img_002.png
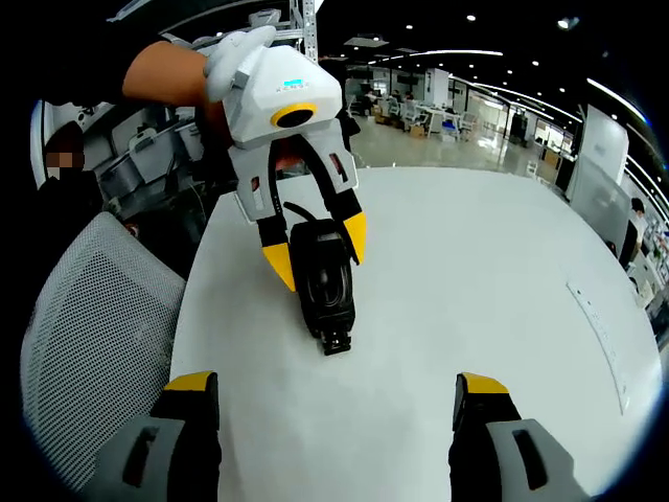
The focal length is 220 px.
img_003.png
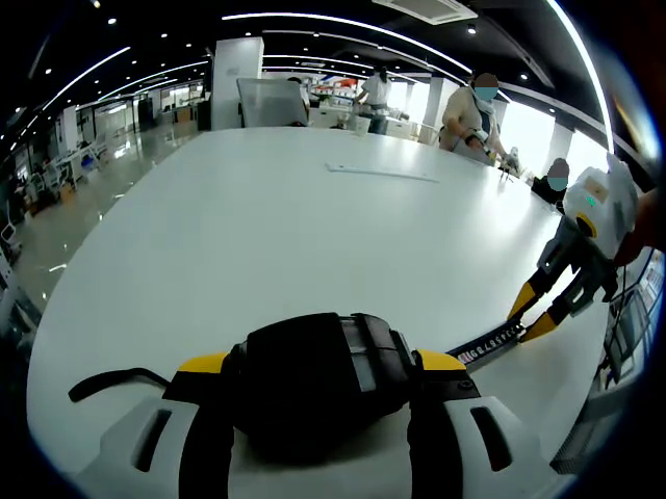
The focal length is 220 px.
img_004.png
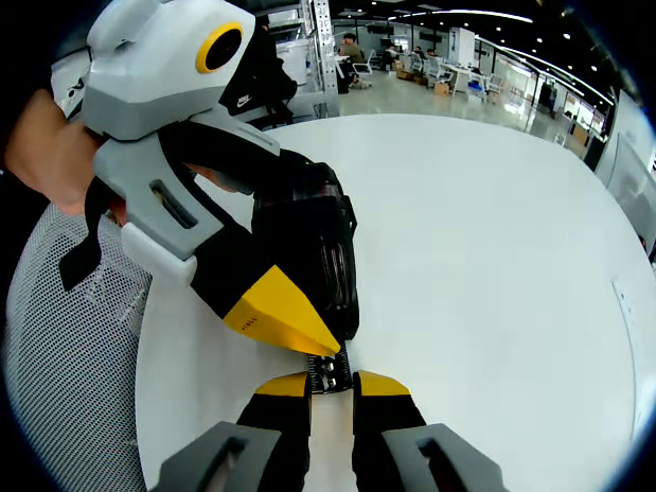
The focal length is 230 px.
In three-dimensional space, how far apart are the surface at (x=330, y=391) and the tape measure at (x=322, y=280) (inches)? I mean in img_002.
3.7 inches.
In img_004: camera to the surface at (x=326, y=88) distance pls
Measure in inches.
33.6 inches.
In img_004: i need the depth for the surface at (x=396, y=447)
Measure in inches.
1.6 inches.
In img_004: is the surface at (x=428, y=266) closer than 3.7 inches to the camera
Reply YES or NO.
NO.
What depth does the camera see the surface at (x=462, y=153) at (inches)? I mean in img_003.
44.8 inches.
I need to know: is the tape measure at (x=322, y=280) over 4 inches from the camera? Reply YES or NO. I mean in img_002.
YES.
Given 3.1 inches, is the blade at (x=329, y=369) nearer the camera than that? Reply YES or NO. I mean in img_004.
NO.
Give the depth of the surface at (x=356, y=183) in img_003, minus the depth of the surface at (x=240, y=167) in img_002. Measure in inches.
10.2 inches.
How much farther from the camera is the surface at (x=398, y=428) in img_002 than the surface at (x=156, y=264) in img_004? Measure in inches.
2.8 inches.
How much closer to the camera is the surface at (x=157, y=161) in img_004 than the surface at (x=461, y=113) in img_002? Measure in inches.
121.1 inches.
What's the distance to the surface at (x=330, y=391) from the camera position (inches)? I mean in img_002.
6.4 inches.
